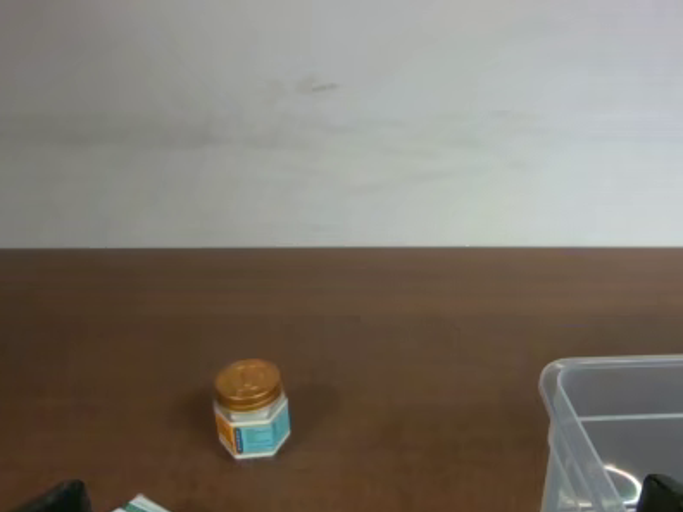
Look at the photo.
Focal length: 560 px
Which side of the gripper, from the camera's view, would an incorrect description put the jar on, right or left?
right

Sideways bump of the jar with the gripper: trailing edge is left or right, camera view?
right

